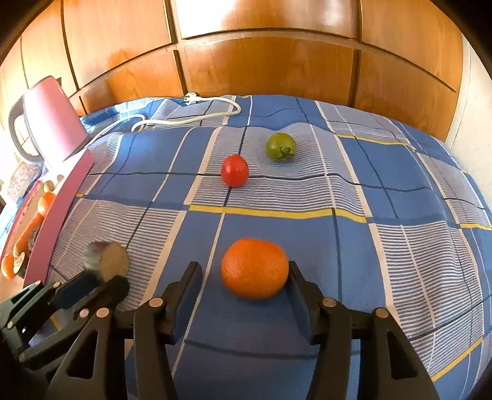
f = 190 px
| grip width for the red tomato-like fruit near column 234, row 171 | 2.5 centimetres |
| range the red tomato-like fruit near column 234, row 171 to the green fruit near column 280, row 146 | 5.8 centimetres |
